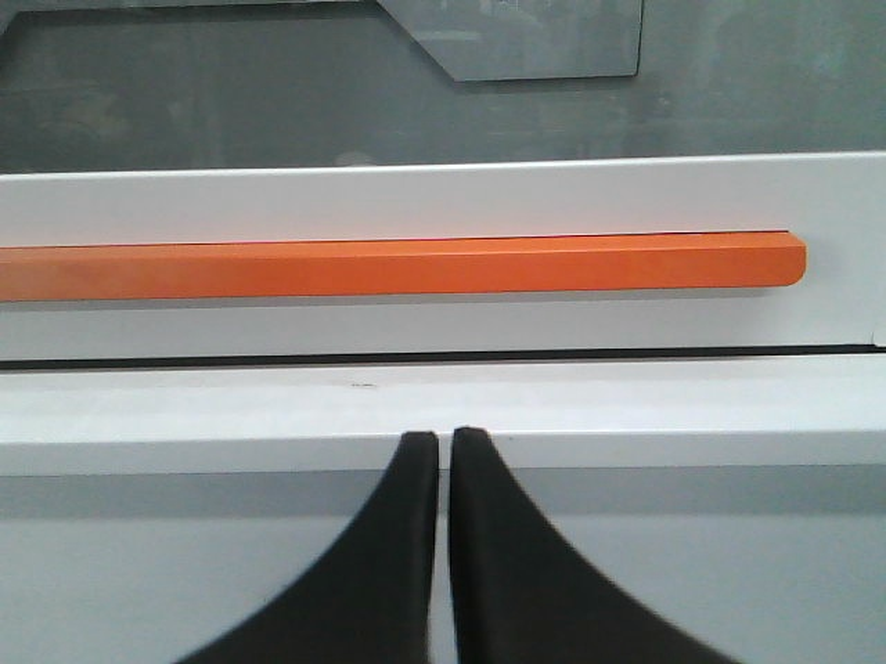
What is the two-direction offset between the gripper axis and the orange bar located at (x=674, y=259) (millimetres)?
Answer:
You'd move 114mm to the right and 26mm down.
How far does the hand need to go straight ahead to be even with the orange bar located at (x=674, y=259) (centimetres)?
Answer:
About 22.1cm along the axis.
